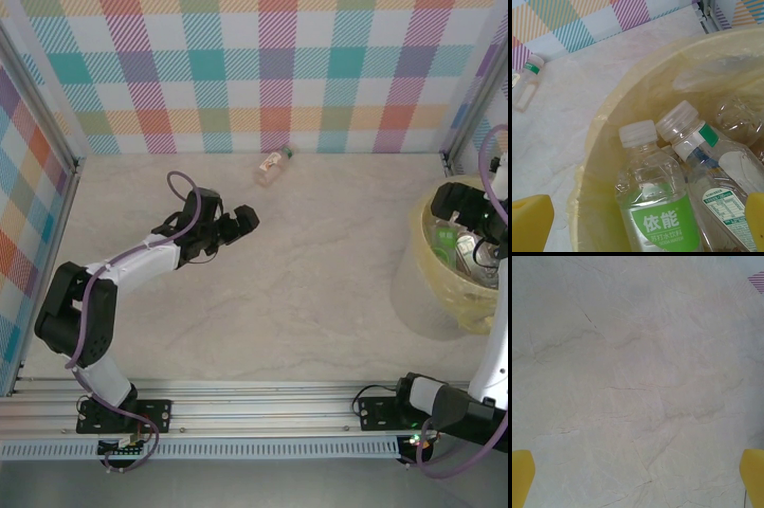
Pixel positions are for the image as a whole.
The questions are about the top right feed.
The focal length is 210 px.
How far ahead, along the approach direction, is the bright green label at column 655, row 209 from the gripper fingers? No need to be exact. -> About 0.04 m, forward only.
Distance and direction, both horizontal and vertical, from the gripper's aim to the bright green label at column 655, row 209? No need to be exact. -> About 0.01 m right and 0.05 m down.
